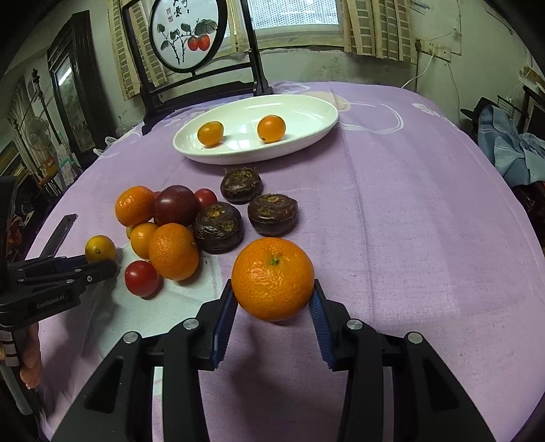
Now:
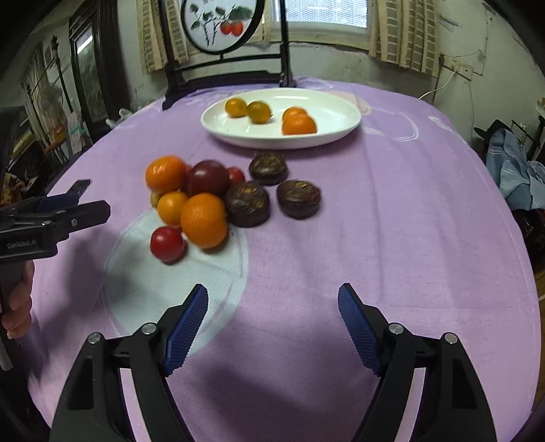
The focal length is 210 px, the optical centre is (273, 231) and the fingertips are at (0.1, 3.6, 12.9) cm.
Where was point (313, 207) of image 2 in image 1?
[289, 223]
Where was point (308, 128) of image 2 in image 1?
[282, 134]
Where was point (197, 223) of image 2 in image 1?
[163, 257]
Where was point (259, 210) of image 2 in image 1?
[229, 234]
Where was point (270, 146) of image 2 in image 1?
[244, 159]
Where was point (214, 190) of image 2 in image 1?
[181, 217]
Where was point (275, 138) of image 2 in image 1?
[248, 150]
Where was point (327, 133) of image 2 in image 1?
[302, 137]
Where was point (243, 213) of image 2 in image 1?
[212, 239]
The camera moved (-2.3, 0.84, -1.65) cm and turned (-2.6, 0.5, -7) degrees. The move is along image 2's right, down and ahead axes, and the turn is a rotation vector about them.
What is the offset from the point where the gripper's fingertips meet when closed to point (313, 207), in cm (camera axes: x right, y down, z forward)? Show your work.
Match in image 1: (289, 223)
Lens distortion: small
Corrected for the turn = (289, 223) rotated by (2.6, -0.5, 7) degrees = (289, 215)
Shift in x = 289 - 313 = -24 px
Pixels from centre = 289 - 273 = 16 px
Depth = (focal length * move right - pixels from centre * move ahead) / shift = (210 * (-2.3) - 16 * (-1.65)) / (-24) = (-483 - (-26.4)) / (-24) = -456.6 / (-24) = 19.0 cm
Right of the camera = (x - centre x) * depth / focal length = (313 - 273) * 19.0 / 210 = 3.6 cm
Down from the camera = (y - centre y) * depth / focal length = (207 - 231) * 19.0 / 210 = -2.2 cm
Offset = (right, down, depth) - fingertips = (3.6, -2.2, 19.0) - (0.1, 3.6, 12.9) = (3.5, -5.8, 6.1) cm
Between the fingers? no
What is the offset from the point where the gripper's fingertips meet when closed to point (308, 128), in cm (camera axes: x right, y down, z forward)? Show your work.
Match in image 1: (282, 134)
Lens distortion: too large to triangulate
Depth by eye: about 22.6 cm
Right of the camera: about 4.1 cm
Down from the camera: about -12.4 cm
Offset = (right, down, depth) - fingertips = (4.1, -12.4, 22.6) - (0.1, 3.6, 12.9) = (4.0, -16.0, 9.7) cm
Between the fingers? no
